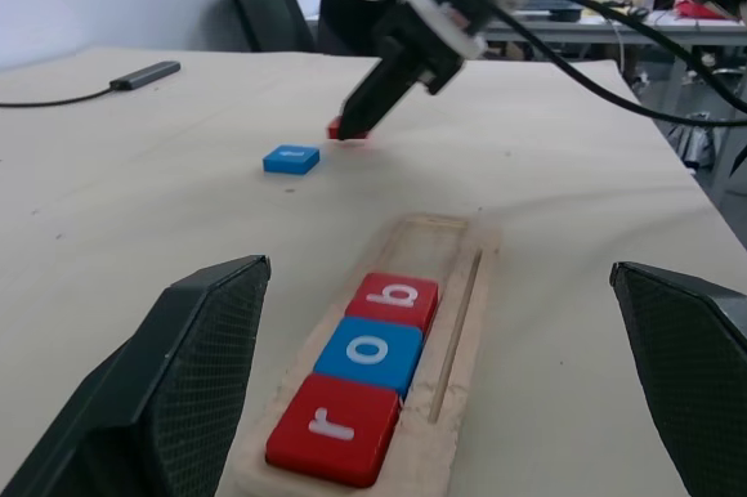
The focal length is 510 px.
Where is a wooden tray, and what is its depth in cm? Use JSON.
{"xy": [450, 251], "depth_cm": 24.5}
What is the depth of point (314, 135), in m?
0.414
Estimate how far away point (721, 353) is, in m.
0.069
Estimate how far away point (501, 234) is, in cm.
25.6
